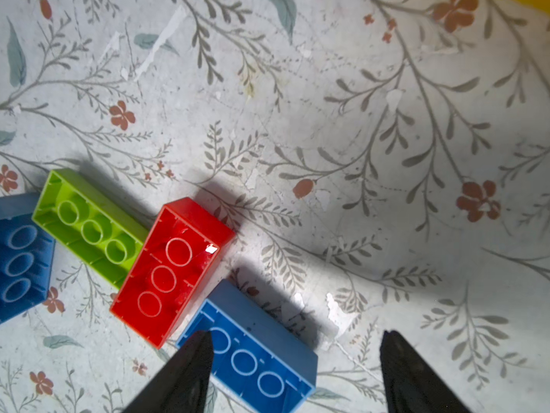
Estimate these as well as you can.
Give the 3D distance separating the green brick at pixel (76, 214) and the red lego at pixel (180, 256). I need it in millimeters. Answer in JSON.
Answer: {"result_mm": 65}
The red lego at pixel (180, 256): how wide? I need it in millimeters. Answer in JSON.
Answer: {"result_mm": 31}
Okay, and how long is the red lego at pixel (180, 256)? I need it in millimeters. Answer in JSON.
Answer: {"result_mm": 68}
